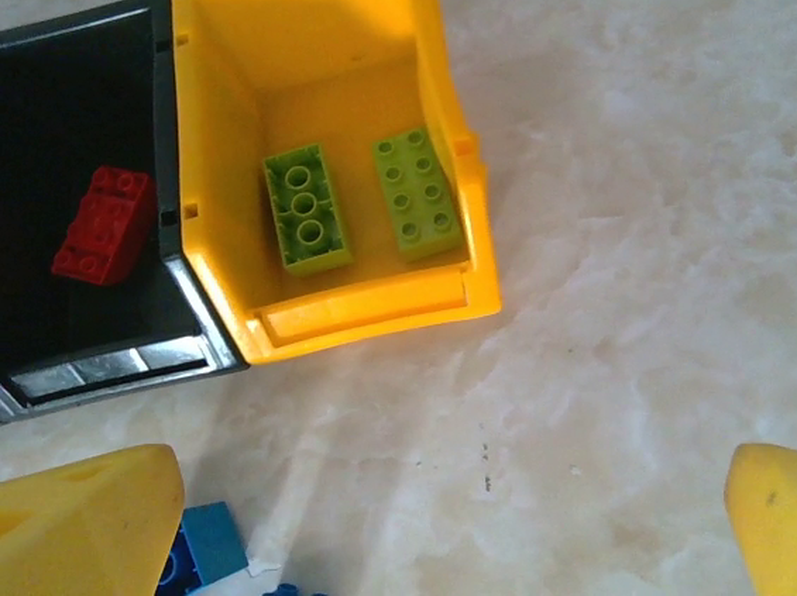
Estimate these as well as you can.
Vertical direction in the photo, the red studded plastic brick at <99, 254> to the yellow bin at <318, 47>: up.
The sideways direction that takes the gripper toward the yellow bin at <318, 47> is left.
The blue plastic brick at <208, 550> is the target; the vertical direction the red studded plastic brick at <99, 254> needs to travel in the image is down.
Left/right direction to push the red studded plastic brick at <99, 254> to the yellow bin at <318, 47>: right.
